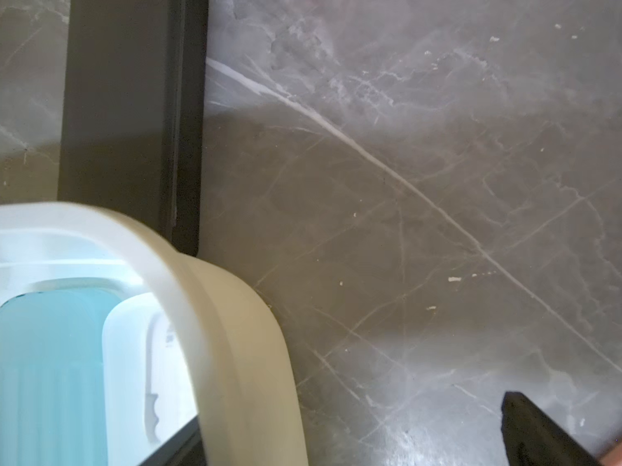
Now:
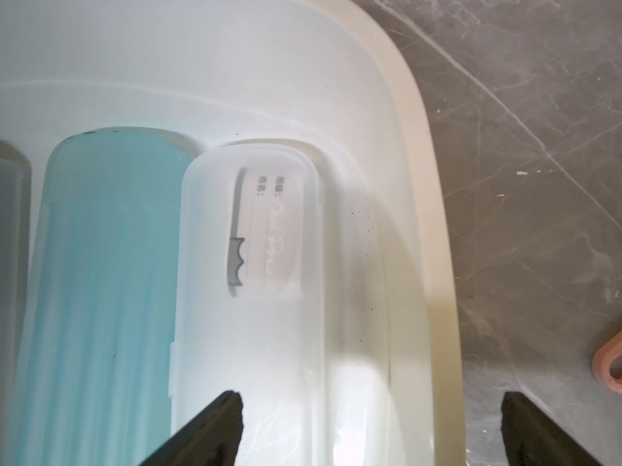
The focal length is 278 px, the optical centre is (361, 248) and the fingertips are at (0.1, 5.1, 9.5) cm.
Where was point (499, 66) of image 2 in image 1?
[418, 152]
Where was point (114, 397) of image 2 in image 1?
out of view
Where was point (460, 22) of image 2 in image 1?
[371, 106]
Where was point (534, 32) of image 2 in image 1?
[457, 103]
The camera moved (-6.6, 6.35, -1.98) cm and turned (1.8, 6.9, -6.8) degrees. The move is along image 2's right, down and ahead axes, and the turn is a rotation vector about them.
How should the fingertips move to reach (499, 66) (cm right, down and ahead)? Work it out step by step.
Match in image 1: (418, 152)
Lens distortion: small
Without the rotation = (418, 152) rotated by (-1.8, -6.9, 6.8) degrees = (394, 169)
Disparity in x = 394 − 499 = -105 px
Pixels from centre = 394 − 361 = 33 px
Depth = (focal length × move right − pixels from centre × move ahead) / disparity = (278 × (-6.6) − 33 × (-1.98)) / (-105) = (-1834.8 − (-65.34)) / (-105) = -1769.46 / (-105) = 16.9 cm
Right of the camera ≈ 8.3 cm
Down from the camera ≈ -10.4 cm
From the fingertips = (right, down, depth) − fingertips = (8.3, -10.4, 16.9) − (0.1, 5.1, 9.5) = (8.2, -15.5, 7.4) cm
If I closed now, would that point be between the fingertips? no
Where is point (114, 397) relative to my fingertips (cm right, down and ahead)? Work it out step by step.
Match in image 1: out of view, so can't triangulate
Depth ≈ 14.1 cm
Right of the camera ≈ -12.6 cm
Down from the camera ≈ 7.1 cm
From the fingertips = (right, down, depth) − fingertips = (-12.6, 7.1, 14.1) − (0.1, 5.1, 9.5) = (-12.7, 2.0, 4.6) cm
If I closed now, would that point be between the fingertips? no
